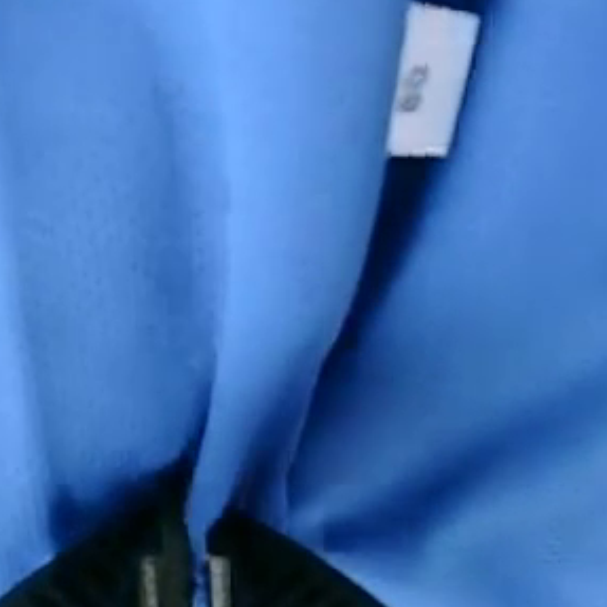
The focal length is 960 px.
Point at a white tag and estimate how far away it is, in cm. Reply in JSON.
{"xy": [432, 81], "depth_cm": 10.4}
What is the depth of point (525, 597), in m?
0.13
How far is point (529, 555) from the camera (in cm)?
13.1
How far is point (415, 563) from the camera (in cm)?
13.1
